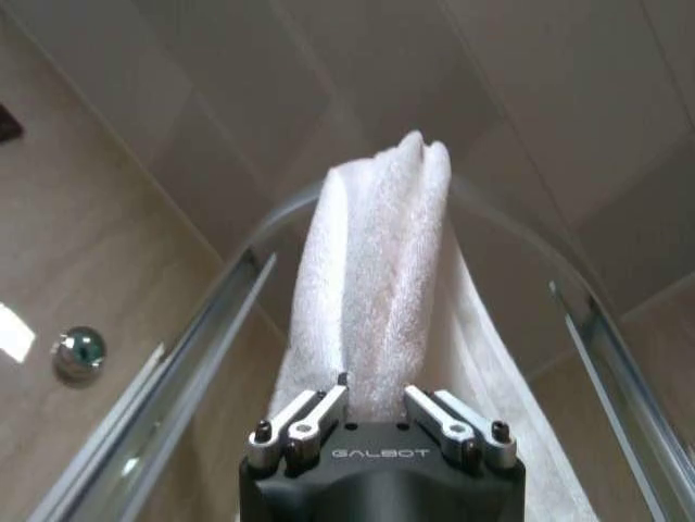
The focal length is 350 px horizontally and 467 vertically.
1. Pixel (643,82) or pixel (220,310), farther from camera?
Pixel (643,82).
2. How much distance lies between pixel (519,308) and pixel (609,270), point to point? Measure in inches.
9.6 inches.
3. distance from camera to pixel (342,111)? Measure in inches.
36.3 inches.
